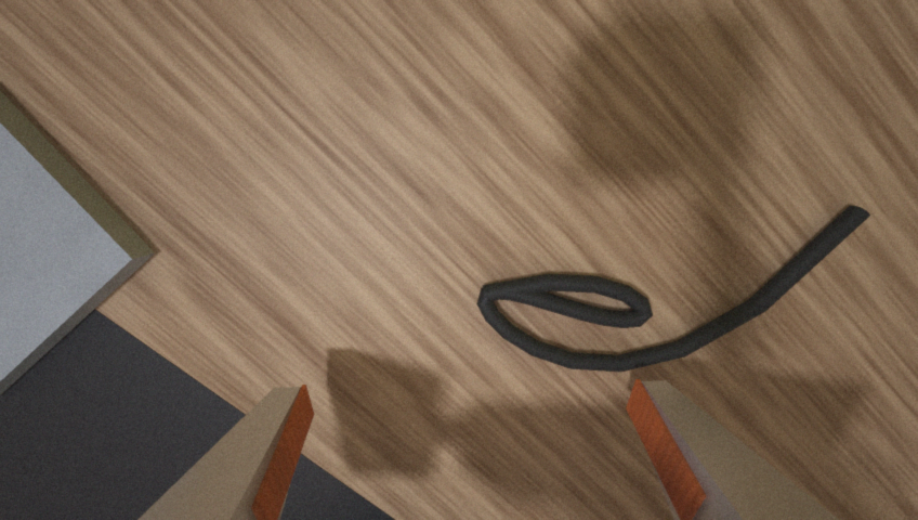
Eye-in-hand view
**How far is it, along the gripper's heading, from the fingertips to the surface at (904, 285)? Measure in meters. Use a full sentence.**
Along where the gripper points, the separation between its tips and the surface at (904, 285) is 0.016 m.

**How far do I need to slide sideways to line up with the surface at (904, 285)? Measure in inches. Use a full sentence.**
The lateral move that lines the hand up with the surface at (904, 285) is 5.4 in to the right.

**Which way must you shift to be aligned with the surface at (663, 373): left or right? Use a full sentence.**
To center on the surface at (663, 373), the arm must translate right.

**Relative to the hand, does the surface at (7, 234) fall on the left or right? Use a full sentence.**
Relative to the end effector, the surface at (7, 234) falls on the left.

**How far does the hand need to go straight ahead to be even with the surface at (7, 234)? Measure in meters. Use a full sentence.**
The forward distance from the fingertips along the gripper's axis to the surface at (7, 234) is 0.031 m.

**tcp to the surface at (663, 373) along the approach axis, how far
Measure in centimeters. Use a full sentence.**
The approach-axis offset between the TCP and the surface at (663, 373) is 1.1 cm.

